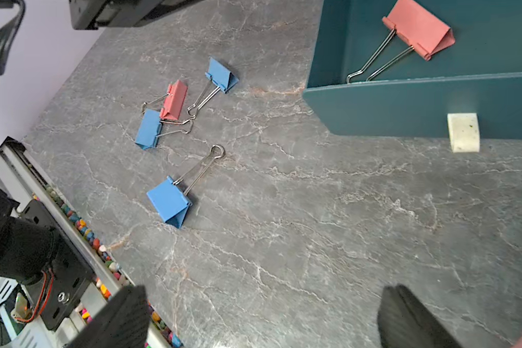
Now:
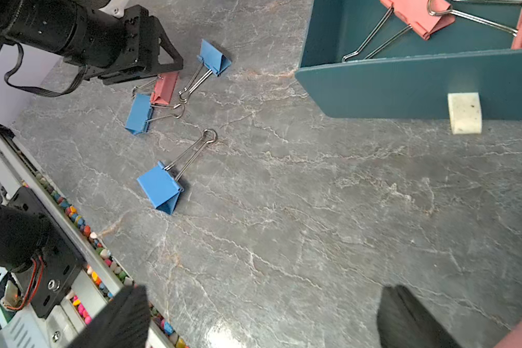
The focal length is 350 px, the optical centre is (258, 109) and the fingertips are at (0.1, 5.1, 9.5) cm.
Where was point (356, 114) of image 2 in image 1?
[360, 132]
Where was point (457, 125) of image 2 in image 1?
[456, 144]
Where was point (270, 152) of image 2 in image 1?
[276, 168]
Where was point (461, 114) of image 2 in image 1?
[460, 133]
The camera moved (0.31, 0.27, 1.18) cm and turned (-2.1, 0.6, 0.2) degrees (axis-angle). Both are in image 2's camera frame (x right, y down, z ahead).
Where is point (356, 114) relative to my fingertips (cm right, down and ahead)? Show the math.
In image 1: (360, 132)
Lens distortion: small
Without the rotation = (360, 132) rotated by (2.1, -0.6, -0.2) degrees = (356, 119)
Disparity in y = 119 - 114 = 5 px, too small to triangulate
Depth by eye ≈ 30.4 cm
Right of the camera = (x - centre x) · depth / focal length = (356 - 258) · 30.4 / 350 = 8.5 cm
Down from the camera = (y - centre y) · depth / focal length = (114 - 109) · 30.4 / 350 = 0.4 cm
Offset = (right, down, depth) - fingertips = (8.5, 0.4, 30.4) - (0.1, 5.1, 9.5) = (8.4, -4.7, 20.9) cm
Between the fingers? no
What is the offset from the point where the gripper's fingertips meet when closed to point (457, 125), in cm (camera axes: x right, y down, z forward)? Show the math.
In image 1: (456, 144)
Lens distortion: small
Without the rotation = (456, 144) rotated by (2.1, -0.6, -0.2) degrees = (451, 130)
Disparity in x = 451 - 457 = -6 px, too small to triangulate
Depth by eye ≈ 19.0 cm
Right of the camera = (x - centre x) · depth / focal length = (457 - 258) · 19.0 / 350 = 10.8 cm
Down from the camera = (y - centre y) · depth / focal length = (125 - 109) · 19.0 / 350 = 0.9 cm
Offset = (right, down, depth) - fingertips = (10.8, 0.9, 19.0) - (0.1, 5.1, 9.5) = (10.7, -4.2, 9.5) cm
Between the fingers? no
